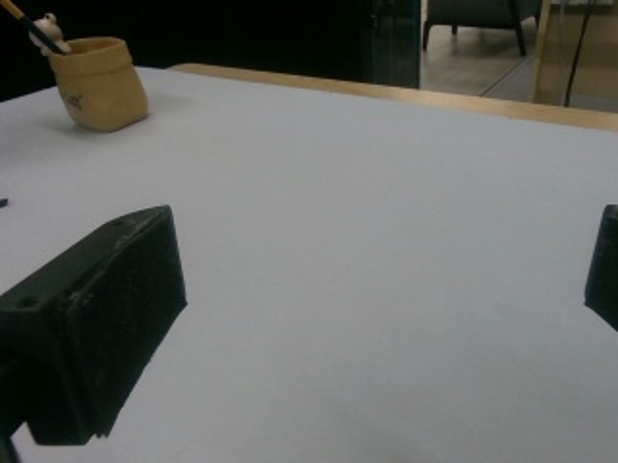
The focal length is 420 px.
(1) Camera stays still; the tan cup moves. Right or left to be horizontally centred?
Solution: Right
(2) Is the tan cup too wide to grasp if the fingers open to 0.04 m?
Solution: Yes
